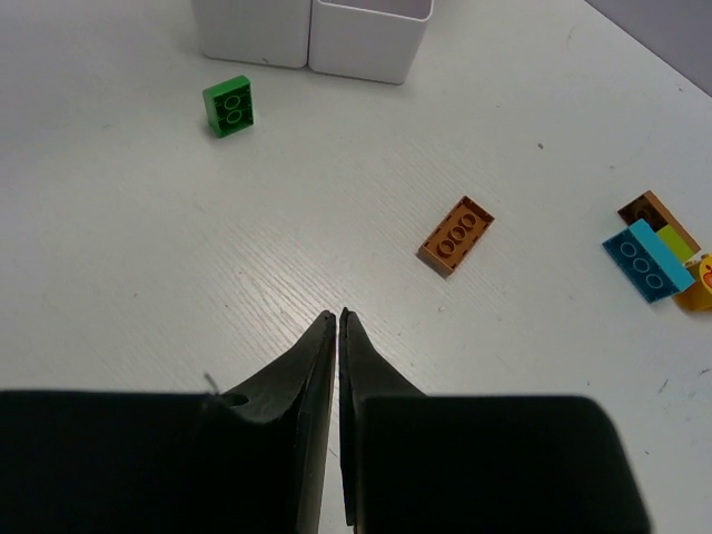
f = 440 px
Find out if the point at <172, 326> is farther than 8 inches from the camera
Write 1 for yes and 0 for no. 1
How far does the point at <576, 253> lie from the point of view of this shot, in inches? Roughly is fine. about 15 inches
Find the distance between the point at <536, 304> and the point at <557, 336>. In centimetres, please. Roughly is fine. about 3 centimetres
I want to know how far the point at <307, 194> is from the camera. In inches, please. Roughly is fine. about 14 inches
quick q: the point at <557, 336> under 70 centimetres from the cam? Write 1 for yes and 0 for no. 1
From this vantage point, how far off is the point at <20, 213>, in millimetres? about 306 millimetres
